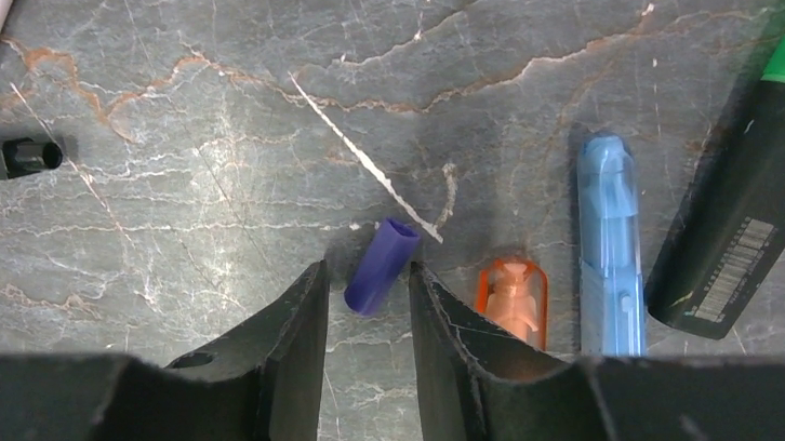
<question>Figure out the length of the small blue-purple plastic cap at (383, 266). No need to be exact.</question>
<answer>3 cm</answer>
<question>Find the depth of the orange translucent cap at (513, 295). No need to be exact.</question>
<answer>14 cm</answer>
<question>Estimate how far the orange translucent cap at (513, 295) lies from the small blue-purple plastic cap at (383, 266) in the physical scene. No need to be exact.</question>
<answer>4 cm</answer>
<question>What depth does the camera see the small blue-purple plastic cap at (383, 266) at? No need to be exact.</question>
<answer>14 cm</answer>
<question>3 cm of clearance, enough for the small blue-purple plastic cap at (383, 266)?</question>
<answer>yes</answer>
